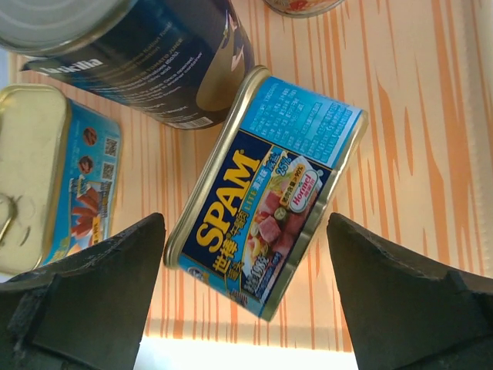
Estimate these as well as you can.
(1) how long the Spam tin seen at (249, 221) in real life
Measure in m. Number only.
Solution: 0.087
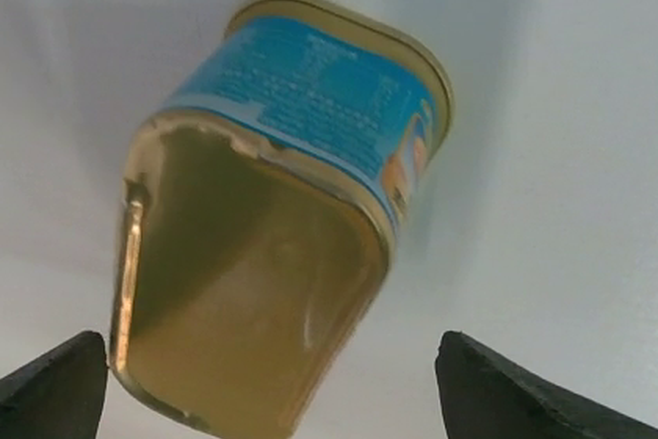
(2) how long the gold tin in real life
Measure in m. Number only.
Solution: 0.108
